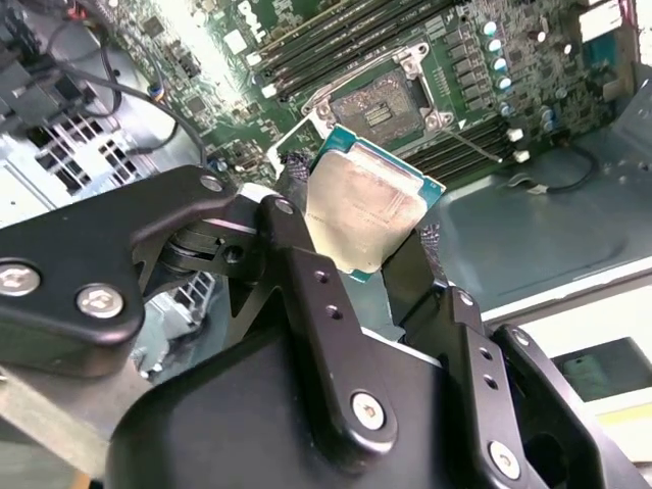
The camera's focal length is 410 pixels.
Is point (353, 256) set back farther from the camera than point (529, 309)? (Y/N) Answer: N
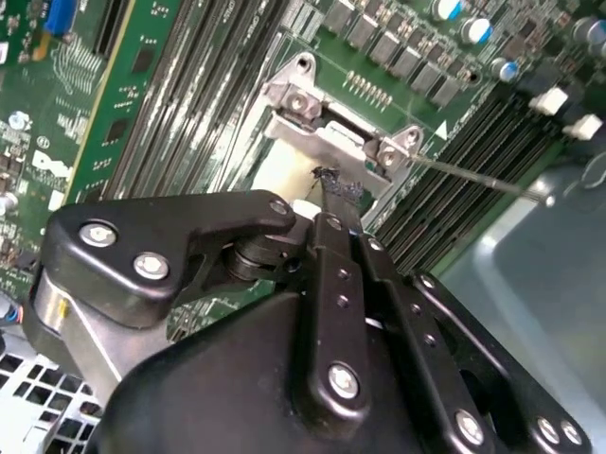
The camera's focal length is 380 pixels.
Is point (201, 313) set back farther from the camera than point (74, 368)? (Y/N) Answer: Y
